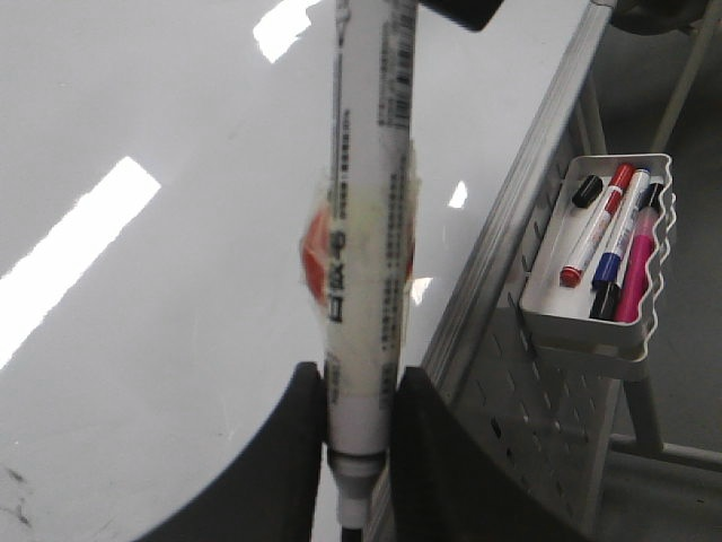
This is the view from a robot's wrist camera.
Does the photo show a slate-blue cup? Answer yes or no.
no
Is the marker seen at (363, 225) or is pixel (313, 494) the farther one from the camera?
marker seen at (363, 225)
